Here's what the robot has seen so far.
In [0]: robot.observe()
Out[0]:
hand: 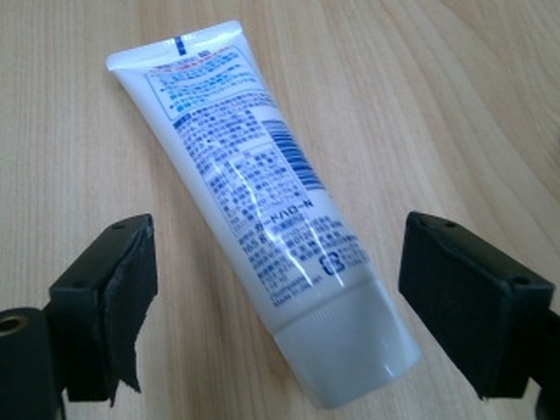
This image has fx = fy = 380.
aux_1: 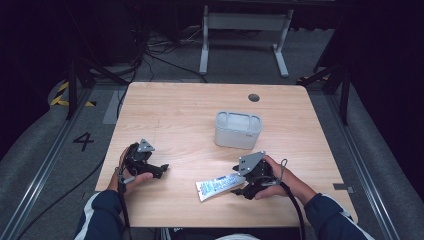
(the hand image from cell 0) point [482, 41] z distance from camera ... 20 centimeters
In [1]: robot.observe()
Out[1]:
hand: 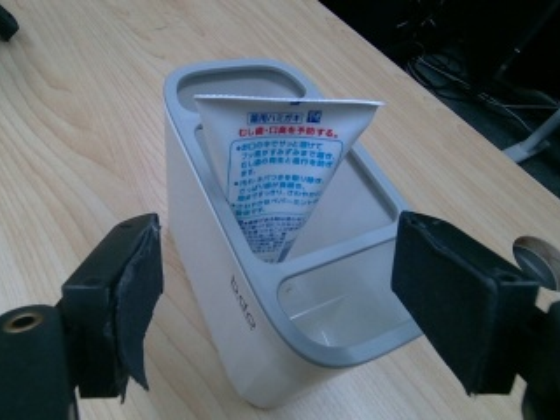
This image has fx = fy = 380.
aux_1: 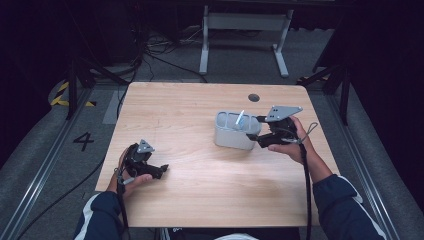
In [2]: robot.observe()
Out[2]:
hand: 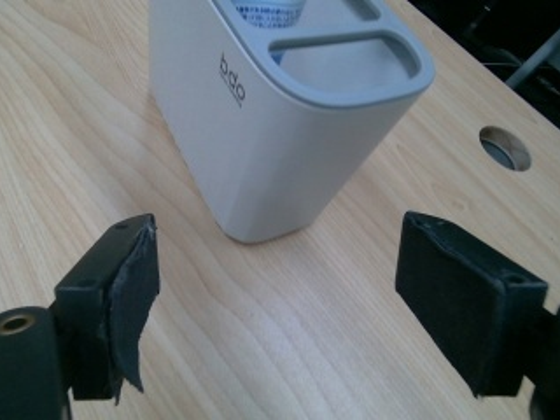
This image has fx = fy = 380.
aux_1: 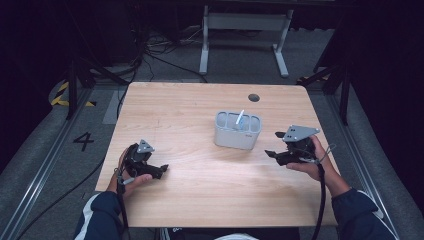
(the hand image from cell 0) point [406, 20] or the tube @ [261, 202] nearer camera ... the tube @ [261, 202]
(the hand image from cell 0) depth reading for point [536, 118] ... 19 centimeters
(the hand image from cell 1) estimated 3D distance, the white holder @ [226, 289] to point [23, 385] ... 11 centimeters
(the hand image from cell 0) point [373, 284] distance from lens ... 12 centimeters
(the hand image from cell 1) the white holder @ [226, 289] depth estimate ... 16 centimeters
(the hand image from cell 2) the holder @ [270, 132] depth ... 14 centimeters
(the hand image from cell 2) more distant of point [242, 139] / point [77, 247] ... point [77, 247]
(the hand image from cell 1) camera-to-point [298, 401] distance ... 21 centimeters
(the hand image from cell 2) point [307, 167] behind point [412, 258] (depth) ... 6 centimeters
